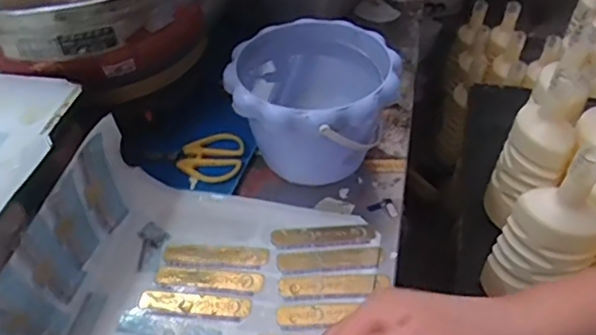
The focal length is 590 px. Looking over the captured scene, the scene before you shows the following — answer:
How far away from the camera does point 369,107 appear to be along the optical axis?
0.485m

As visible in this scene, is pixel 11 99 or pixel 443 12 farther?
pixel 443 12

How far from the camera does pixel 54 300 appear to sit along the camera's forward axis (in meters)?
0.471

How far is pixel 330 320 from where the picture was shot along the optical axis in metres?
0.470

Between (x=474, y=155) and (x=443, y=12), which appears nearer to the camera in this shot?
(x=474, y=155)

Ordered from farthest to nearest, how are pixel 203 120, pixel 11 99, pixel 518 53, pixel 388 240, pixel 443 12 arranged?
pixel 443 12, pixel 518 53, pixel 203 120, pixel 388 240, pixel 11 99

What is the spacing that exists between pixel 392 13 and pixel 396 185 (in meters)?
0.324

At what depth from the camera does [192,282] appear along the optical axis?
19.79 inches

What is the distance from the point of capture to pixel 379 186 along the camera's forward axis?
0.572 meters

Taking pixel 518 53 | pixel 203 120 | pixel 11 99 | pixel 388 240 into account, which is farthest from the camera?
pixel 518 53

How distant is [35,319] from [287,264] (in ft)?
0.674

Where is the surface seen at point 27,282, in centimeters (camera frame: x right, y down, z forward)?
(-20.3, 8.6, 43.9)

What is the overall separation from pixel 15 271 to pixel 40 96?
141mm

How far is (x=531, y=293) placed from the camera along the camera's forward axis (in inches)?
13.89

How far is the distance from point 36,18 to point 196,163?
0.199 m

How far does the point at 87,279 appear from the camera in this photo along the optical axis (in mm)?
503

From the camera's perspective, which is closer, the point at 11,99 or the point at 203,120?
the point at 11,99

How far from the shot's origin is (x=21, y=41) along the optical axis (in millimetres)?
470

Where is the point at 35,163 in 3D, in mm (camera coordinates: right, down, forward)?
(-190, -3, 424)

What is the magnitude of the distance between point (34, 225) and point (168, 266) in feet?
0.402

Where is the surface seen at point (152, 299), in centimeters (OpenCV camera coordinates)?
(-12.1, 11.0, 48.8)

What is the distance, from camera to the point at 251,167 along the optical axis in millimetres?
592
